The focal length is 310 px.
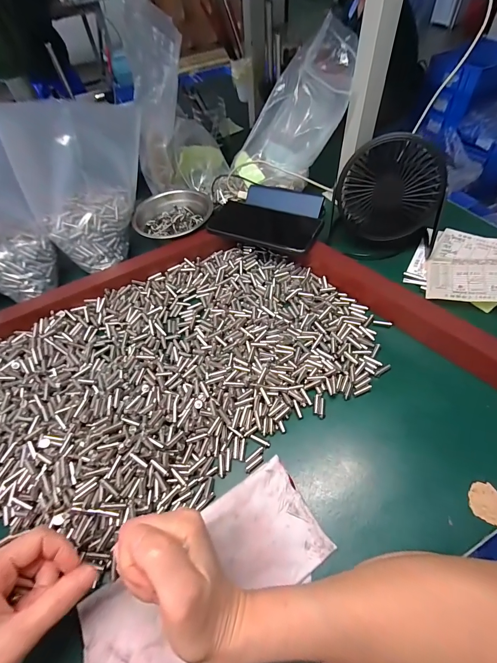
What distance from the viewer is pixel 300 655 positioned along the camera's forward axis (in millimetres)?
181

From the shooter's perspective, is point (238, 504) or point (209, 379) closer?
point (238, 504)

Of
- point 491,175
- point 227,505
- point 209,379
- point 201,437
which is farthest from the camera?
point 491,175

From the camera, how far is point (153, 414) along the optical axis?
32.8 cm

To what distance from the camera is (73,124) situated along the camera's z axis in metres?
0.39

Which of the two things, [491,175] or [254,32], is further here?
[491,175]

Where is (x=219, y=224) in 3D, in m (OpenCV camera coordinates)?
(-0.078, -0.282, 0.827)

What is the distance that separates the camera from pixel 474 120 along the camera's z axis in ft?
5.17

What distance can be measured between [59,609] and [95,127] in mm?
498

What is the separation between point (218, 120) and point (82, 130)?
29.5 centimetres

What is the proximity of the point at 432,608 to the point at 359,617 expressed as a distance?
0.150 feet

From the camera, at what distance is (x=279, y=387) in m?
0.34

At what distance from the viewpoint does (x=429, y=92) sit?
1.67 meters

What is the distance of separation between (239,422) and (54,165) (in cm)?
40.3

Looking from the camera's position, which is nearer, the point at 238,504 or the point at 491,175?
the point at 238,504

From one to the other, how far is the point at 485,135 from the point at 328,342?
74.12 inches

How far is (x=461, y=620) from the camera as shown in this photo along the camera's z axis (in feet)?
0.62

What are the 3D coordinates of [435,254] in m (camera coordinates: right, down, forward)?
(0.264, -0.109, 0.444)

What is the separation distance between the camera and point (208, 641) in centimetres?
17.1

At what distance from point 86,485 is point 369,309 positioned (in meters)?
0.36

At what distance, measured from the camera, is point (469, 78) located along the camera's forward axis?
1.52 meters

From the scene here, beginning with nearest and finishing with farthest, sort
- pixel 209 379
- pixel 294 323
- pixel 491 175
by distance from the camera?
1. pixel 209 379
2. pixel 294 323
3. pixel 491 175

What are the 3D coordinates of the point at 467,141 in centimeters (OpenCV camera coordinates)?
(112.9, -97.6, 161.4)
